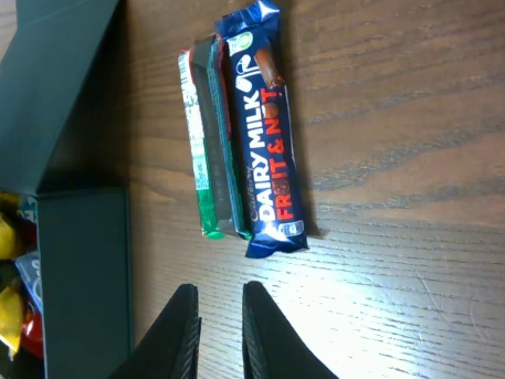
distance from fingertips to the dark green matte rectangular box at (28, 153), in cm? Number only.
23.7
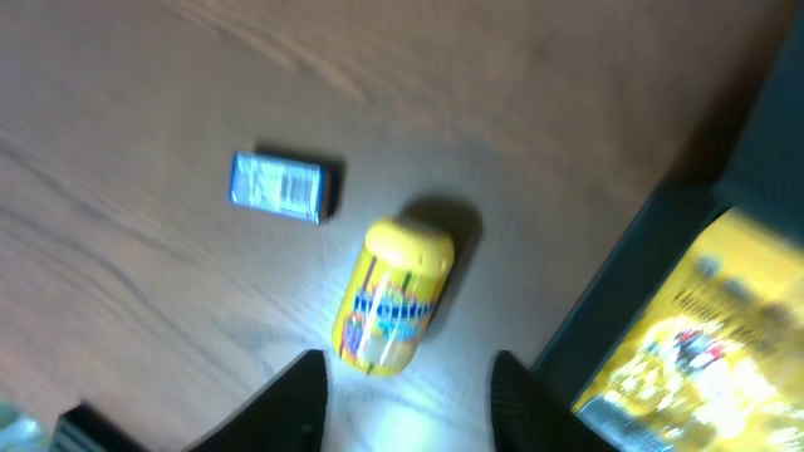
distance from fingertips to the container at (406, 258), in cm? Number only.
13.8
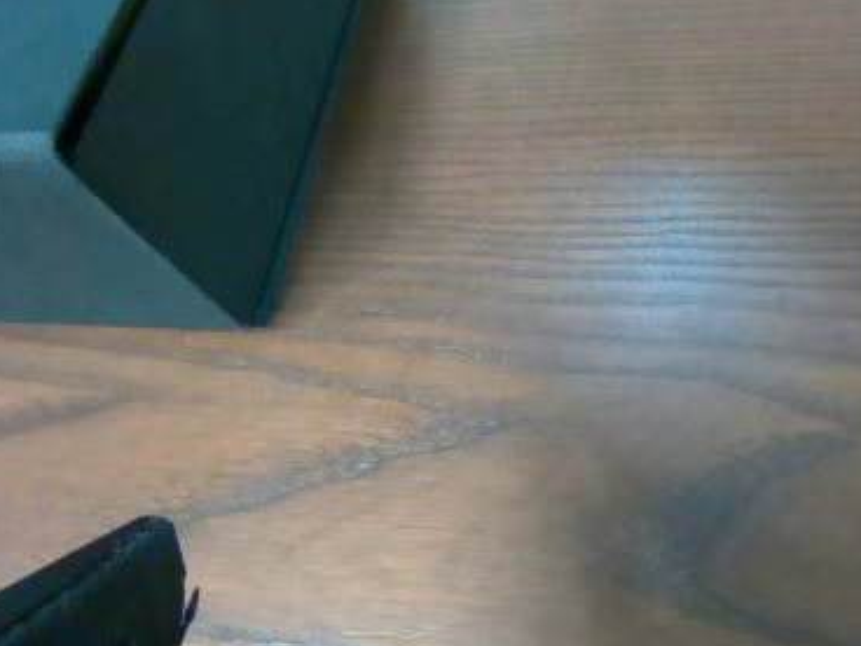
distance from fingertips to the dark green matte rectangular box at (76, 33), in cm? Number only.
14.4
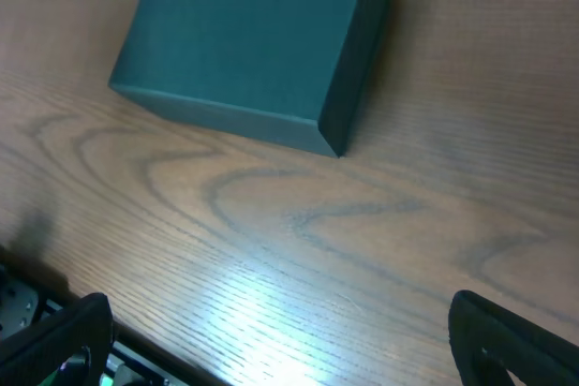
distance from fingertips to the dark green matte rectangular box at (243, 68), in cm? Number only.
20.2
